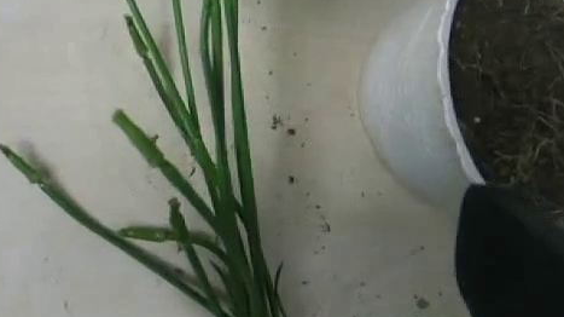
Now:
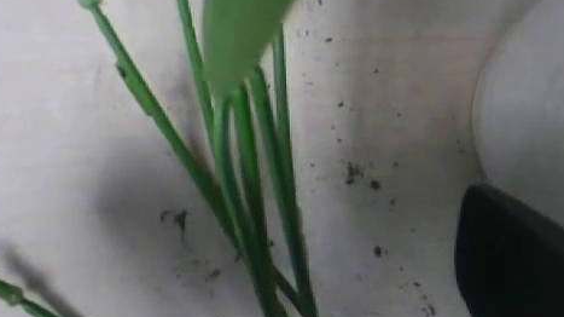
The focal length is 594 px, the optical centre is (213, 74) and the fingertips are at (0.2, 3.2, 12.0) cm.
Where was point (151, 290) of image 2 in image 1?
[128, 190]
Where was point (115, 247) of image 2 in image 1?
[105, 154]
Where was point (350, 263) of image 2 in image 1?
[272, 184]
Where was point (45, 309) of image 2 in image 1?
[55, 189]
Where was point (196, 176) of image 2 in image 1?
[170, 104]
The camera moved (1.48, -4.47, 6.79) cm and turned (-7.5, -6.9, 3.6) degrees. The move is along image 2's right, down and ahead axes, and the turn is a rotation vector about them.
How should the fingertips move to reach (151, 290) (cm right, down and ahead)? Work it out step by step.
Same point in image 1: (128, 190)
Lens distortion: small
Without the rotation = (128, 190) rotated by (7.5, 6.9, -3.6) degrees = (206, 113)
Disparity in y = 113 − 290 = -177 px
Pixels from centre = 113 − 74 = 39 px
Depth = (focal length × move down − pixels from centre × move ahead) / disparity = (594 × (-4.47) − 39 × 6.79) / (-177) = (-2655.18 − 264.81) / (-177) = -2919.99 / (-177) = 16.5 cm
Right of the camera = (x − centre x) × depth / focal length = (151 − 213) × 16.5 / 594 = -1.7 cm
Down from the camera = (y − centre y) × depth / focal length = (290 − 74) × 16.5 / 594 = 6.0 cm
From the fingertips = (right, down, depth) − fingertips = (-1.7, 6.0, 16.5) − (0.2, 3.2, 12.0) = (-1.9, 2.8, 4.5) cm
Between the fingers? no
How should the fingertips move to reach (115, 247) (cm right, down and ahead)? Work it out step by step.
Same point in image 1: (105, 154)
Lens distortion: small
Without the rotation = (105, 154) rotated by (7.5, 6.9, -3.6) degrees = (181, 79)
Disparity in y = 79 − 247 = -168 px
Pixels from centre = 79 − 74 = 5 px
Depth = (focal length × move down − pixels from centre × move ahead) / disparity = (594 × (-4.47) − 5 × 6.79) / (-168) = (-2655.18 − 33.95) / (-168) = -2689.13 / (-168) = 16.0 cm
Right of the camera = (x − centre x) × depth / focal length = (115 − 213) × 16.0 / 594 = -2.6 cm
Down from the camera = (y − centre y) × depth / focal length = (247 − 74) × 16.0 / 594 = 4.7 cm
From the fingertips = (right, down, depth) − fingertips = (-2.6, 4.7, 16.0) − (0.2, 3.2, 12.0) = (-2.8, 1.5, 4.0) cm
Between the fingers? no
